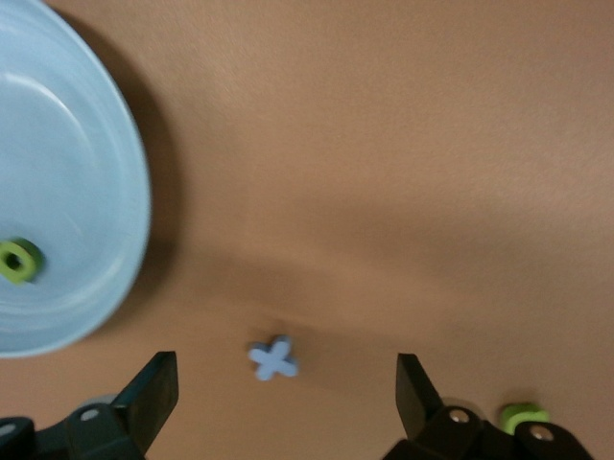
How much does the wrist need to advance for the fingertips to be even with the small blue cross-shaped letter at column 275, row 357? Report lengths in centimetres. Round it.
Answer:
Approx. 5 centimetres
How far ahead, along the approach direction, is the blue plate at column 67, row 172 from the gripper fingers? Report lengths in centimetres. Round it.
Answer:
Approx. 5 centimetres
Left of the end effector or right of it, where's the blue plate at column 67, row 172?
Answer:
Left
